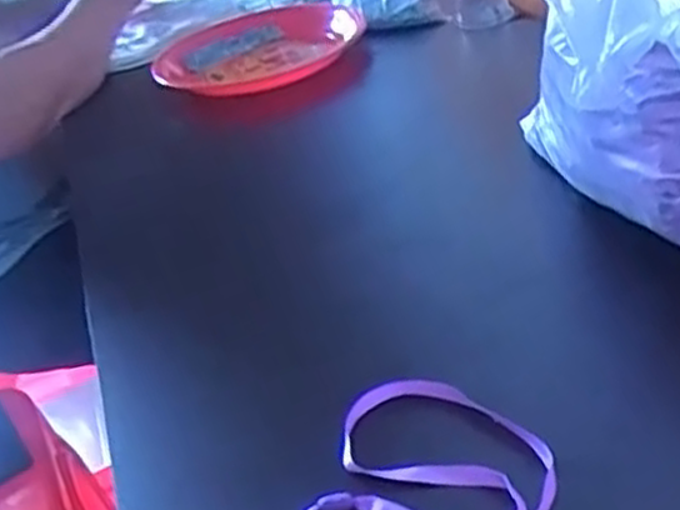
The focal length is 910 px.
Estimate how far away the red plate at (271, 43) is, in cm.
104.1
